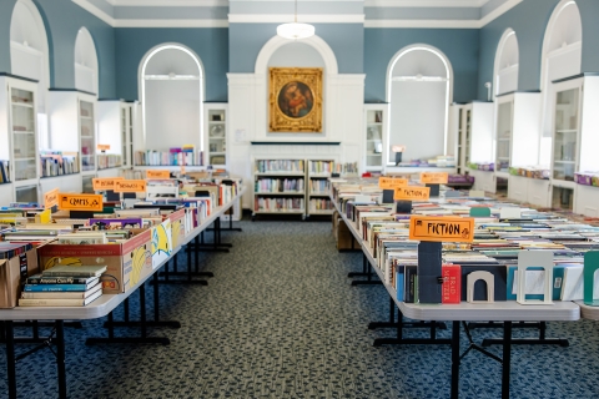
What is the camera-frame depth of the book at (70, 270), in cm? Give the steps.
Opposite edges: (42, 270), (105, 270)
Physical span parallel to the image plane ≈ 34.5 cm
Apparent span = 105 - 42 = 63 px
Focal length ≈ 560 px
Distance from the camera = focal length · physical span / apparent span = 560 · 34.5 / 63 = 306.7 cm
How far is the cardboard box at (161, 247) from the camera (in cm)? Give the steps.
Opposite edges: (169, 219), (153, 269)
Physical span parallel to the image plane ≈ 39.1 cm
Apparent span = √((169 - 153)² + (269 - 219)²) = 52 px
Distance from the camera = focal length · physical span / apparent span = 560 · 39.1 / 52 = 421.1 cm
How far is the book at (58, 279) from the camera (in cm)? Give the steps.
Opposite edges: (27, 278), (98, 278)
Physical span parallel to the image plane ≈ 38.1 cm
Apparent span = 98 - 27 = 71 px
Distance from the camera = focal length · physical span / apparent span = 560 · 38.1 / 71 = 300.5 cm
